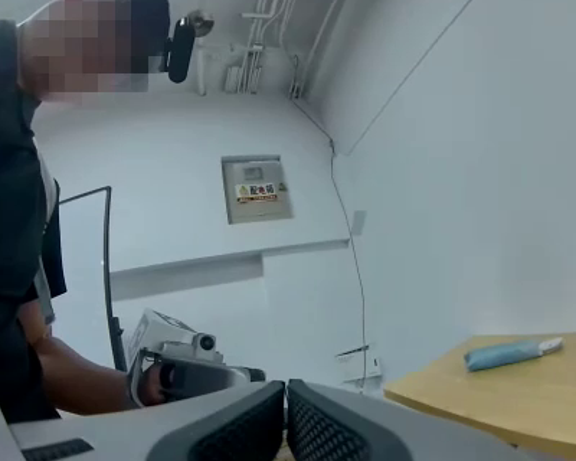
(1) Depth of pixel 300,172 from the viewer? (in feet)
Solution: 5.5
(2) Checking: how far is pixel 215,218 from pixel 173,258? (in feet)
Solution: 1.2
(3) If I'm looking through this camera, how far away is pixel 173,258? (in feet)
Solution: 4.1
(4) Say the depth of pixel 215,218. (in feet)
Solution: 4.6
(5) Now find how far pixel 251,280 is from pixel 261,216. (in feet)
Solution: 1.4
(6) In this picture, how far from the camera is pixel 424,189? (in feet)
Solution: 3.5
